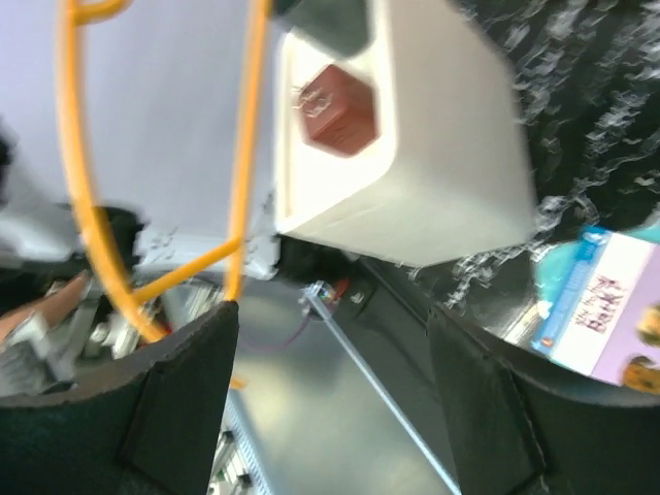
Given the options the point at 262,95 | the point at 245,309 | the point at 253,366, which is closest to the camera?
the point at 262,95

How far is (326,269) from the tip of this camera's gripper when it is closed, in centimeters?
53.6

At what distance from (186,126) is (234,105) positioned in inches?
4.03

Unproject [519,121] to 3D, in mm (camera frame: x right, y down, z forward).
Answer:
(247, -174, 534)

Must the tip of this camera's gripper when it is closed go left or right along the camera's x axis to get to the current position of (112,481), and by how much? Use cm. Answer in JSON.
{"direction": "left", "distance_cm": 3.7}

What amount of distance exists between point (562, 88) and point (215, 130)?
606 mm

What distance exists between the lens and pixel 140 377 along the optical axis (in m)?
0.08

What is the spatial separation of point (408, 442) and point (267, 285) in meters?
0.46

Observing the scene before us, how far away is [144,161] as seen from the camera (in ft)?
2.54

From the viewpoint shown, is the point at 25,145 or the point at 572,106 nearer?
the point at 572,106

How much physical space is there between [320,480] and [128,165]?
667mm

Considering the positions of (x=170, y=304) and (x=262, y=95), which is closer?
(x=262, y=95)

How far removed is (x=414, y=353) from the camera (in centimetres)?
58.9

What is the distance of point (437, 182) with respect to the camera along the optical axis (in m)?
0.35

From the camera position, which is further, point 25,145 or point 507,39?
point 25,145

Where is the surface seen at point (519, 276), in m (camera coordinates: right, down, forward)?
(0.230, 0.031, 0.500)

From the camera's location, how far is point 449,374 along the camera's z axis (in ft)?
0.39

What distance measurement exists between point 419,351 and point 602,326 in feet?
0.78

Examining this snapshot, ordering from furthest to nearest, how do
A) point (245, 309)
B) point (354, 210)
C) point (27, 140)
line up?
1. point (245, 309)
2. point (27, 140)
3. point (354, 210)

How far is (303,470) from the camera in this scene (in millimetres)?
714

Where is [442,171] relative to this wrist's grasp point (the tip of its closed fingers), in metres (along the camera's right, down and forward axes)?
(0.098, -0.090, 0.206)

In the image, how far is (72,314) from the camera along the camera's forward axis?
2.801 feet

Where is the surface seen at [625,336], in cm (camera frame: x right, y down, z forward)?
(29.7, 8.6, 40.7)

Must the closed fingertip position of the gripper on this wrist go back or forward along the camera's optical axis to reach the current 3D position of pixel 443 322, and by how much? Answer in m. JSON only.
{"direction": "back", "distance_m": 0.025}

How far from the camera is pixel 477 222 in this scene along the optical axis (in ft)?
1.42

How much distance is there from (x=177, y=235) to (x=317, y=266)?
215mm

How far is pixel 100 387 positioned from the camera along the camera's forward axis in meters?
0.07
